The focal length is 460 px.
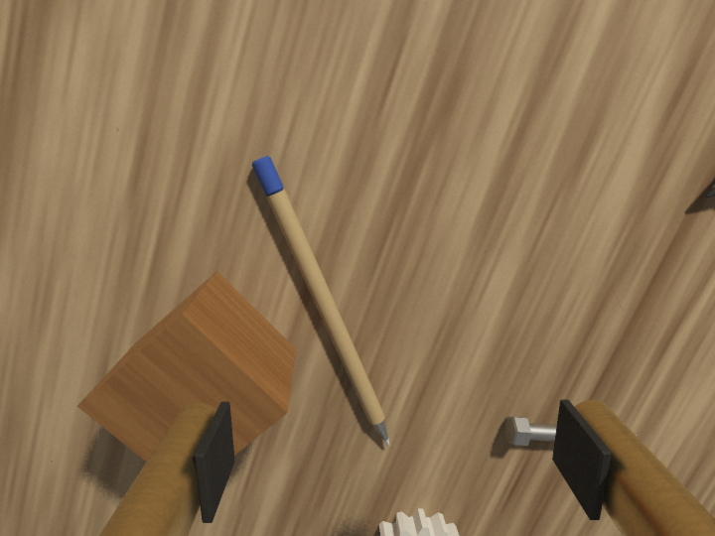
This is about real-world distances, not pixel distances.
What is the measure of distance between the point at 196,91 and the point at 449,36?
0.329 feet

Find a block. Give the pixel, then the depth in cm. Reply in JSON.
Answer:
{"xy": [198, 369], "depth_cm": 15.4}

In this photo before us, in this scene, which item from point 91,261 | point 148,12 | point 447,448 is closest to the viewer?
point 148,12

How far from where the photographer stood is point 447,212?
196 mm

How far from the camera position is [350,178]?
0.189 meters

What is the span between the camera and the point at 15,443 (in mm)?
212

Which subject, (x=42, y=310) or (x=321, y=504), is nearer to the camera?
(x=42, y=310)

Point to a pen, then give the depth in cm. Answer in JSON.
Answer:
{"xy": [320, 291], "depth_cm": 19.3}

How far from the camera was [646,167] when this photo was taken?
0.644ft

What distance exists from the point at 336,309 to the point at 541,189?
102 millimetres

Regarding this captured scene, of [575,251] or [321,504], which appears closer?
[575,251]

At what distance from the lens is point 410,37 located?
17.6 centimetres

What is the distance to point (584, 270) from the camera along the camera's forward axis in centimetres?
20.8

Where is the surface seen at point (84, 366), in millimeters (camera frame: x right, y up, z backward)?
(-122, -44, -204)

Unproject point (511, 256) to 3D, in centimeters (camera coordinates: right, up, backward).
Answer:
(6.9, 0.5, -20.3)

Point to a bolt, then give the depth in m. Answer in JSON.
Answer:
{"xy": [527, 431], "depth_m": 0.215}

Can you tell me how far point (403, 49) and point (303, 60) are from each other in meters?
0.039

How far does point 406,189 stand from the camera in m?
0.192

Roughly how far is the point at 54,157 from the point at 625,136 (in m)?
0.233

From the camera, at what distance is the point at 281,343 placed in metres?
0.199
